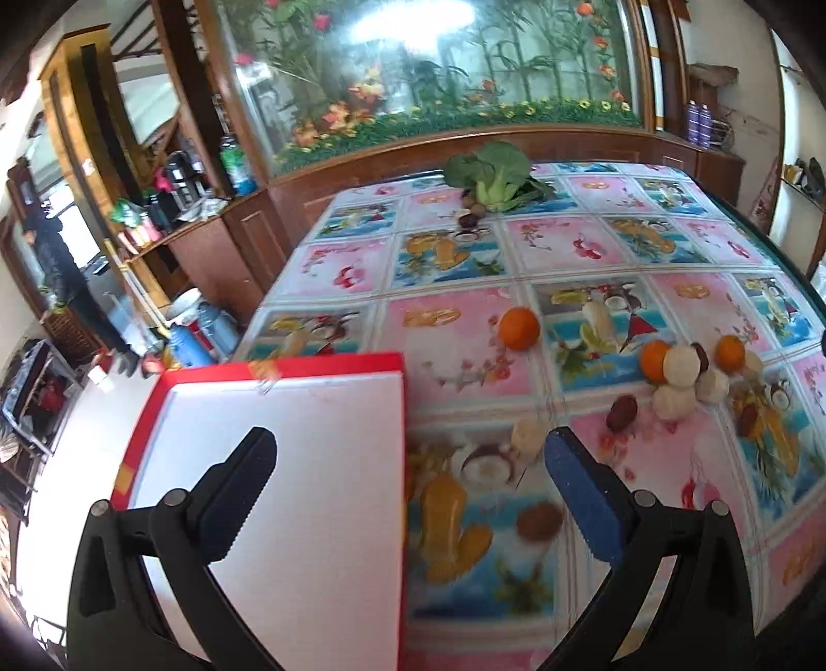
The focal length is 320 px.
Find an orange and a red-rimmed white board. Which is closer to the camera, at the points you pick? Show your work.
Orange: at (520, 324), depth ~ 22.9 cm
Red-rimmed white board: at (311, 572), depth ~ 14.7 cm
Compare the depths: 14.7 < 22.9
Closer to the camera: red-rimmed white board
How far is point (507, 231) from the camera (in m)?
0.382
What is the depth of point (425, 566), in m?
0.148
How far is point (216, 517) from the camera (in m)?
0.061
